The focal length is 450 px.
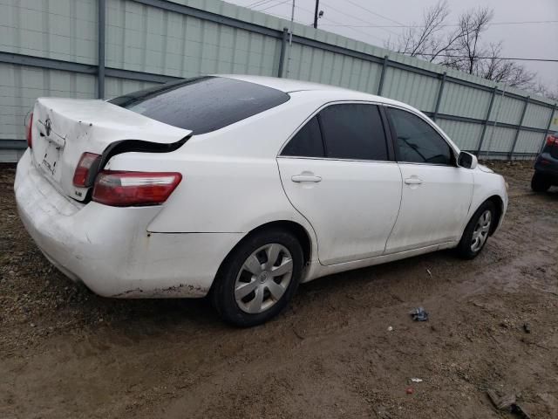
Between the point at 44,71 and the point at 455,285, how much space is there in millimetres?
5504

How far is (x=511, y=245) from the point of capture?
19.1 ft

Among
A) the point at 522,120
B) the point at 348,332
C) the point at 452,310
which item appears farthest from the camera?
the point at 522,120

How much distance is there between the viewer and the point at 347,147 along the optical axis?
3.32m

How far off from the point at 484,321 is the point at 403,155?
1.48m

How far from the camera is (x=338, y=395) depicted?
250 centimetres

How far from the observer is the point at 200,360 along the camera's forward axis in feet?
8.73

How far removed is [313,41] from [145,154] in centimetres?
709

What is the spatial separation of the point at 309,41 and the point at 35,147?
260 inches

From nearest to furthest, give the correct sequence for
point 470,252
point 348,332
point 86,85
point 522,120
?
point 348,332 → point 470,252 → point 86,85 → point 522,120

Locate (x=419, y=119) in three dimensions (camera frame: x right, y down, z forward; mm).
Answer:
(1260, -808, 4035)

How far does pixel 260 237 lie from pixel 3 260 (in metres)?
2.09

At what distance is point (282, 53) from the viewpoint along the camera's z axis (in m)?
8.09

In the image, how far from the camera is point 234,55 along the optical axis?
7.49 metres

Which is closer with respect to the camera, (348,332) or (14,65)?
(348,332)

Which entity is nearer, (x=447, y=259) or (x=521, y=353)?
(x=521, y=353)

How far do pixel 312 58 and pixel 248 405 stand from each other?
24.9 ft

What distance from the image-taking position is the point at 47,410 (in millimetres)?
2135

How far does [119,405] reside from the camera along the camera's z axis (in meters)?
2.22

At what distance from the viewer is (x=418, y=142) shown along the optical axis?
3963 millimetres

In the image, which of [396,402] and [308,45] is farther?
[308,45]

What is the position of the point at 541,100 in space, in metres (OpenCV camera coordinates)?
(9.92, -4.10, 17.02)

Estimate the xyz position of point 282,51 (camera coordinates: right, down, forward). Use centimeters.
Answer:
(7, -282, 808)
